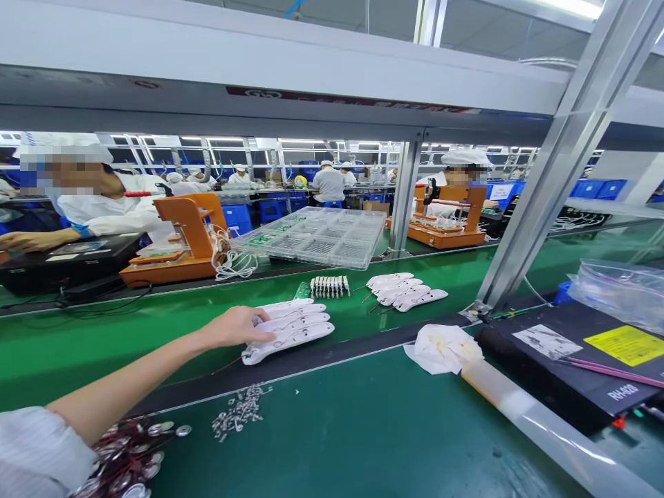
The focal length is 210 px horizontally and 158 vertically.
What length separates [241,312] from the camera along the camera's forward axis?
33.3 cm

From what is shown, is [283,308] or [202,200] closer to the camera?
[283,308]

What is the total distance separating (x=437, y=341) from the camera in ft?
1.120

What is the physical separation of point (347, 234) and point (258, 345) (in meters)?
0.457

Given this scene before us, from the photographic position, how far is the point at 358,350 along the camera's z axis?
1.155 feet

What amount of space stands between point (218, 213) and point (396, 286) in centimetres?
77.5

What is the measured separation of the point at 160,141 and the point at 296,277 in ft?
11.802

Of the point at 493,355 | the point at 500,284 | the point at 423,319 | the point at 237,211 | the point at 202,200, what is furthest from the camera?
the point at 237,211

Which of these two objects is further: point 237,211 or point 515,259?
point 237,211

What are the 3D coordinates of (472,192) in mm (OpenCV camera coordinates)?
(491, -259, 715)

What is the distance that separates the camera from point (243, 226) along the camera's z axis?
2.804 m

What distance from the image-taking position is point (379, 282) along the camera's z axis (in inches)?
21.73

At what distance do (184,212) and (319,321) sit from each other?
0.490 metres

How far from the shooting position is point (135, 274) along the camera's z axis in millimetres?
564

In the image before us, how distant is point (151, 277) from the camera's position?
569 millimetres

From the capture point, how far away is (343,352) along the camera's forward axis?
1.146ft

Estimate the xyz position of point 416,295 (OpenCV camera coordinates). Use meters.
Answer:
(0.195, 0.144, 0.488)

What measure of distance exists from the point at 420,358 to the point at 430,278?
2.465 feet

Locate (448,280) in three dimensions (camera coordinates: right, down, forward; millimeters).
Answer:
(553, 196, 989)

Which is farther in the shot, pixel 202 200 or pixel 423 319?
pixel 202 200

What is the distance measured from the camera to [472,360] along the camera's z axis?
299mm

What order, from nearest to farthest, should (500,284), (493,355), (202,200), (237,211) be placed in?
1. (493,355)
2. (500,284)
3. (202,200)
4. (237,211)

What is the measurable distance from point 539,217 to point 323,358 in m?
0.430
